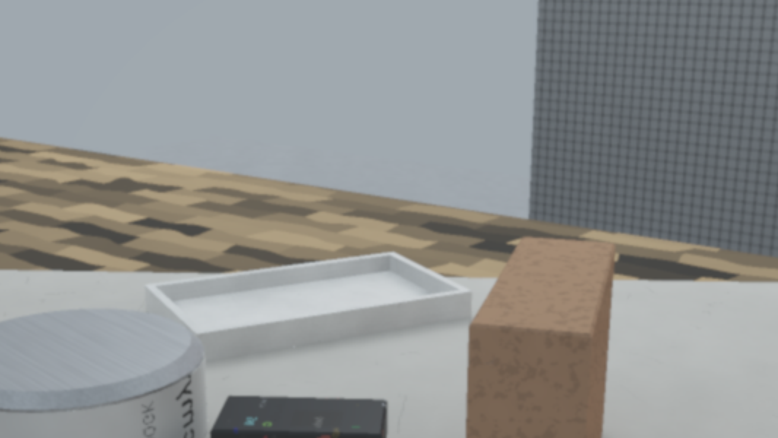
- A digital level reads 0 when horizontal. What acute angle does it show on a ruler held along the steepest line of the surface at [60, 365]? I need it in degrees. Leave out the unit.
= 0
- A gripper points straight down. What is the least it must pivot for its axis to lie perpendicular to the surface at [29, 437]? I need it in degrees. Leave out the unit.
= 90
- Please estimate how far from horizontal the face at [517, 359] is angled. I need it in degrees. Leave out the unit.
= 90
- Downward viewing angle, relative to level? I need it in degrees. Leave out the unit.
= 13
